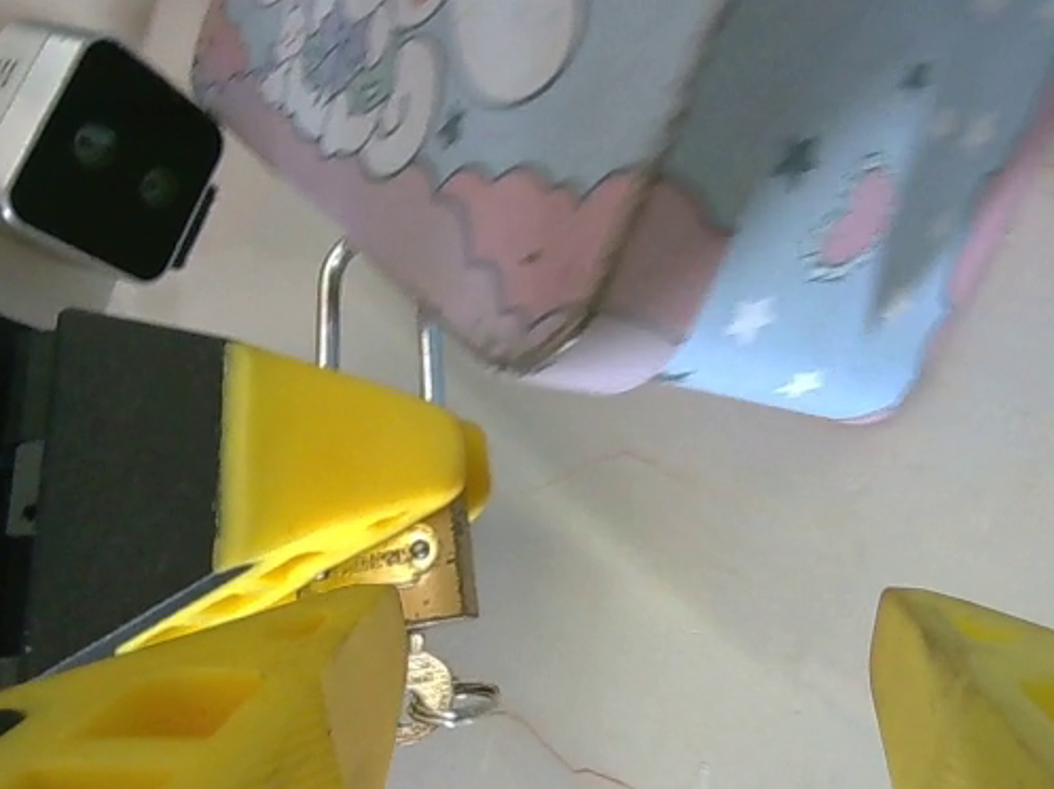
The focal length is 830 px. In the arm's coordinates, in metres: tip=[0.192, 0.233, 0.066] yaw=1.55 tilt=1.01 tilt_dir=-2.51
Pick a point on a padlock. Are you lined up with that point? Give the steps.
Padlock: pixel (430, 563)
Spot straight below the gripper: (881, 608)
Gap right in the picture: about -0.054 m
Gap up in the picture: about 0.006 m
Picture right, in the arm's axes = (cos(yaw), sin(yaw)) = (cos(1.55), sin(1.55)) = (0.021, 1.000)
Picture up, in the arm's axes = (-sin(yaw), cos(yaw)) = (-1.000, 0.021)
Move = gap right * picture right + gap up * picture up = -0.054 * (0.021, 1.000) + 0.006 * (-1.000, 0.021) = (-0.007, -0.054) m
Goal = tip + move = (0.192, 0.233) + (-0.007, -0.054) = (0.185, 0.179) m
Length of the move = sqrt((-0.007)^2 + (-0.054)^2) = 0.054 m
Lined up (within 0.02 m)? 0.054 >= 0.02, so no
